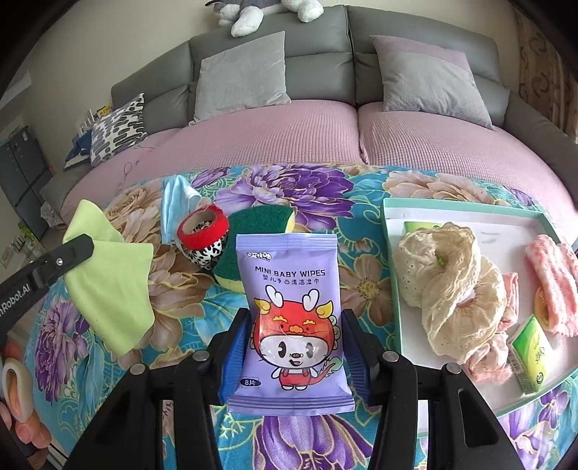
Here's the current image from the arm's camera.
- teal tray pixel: <391, 260>
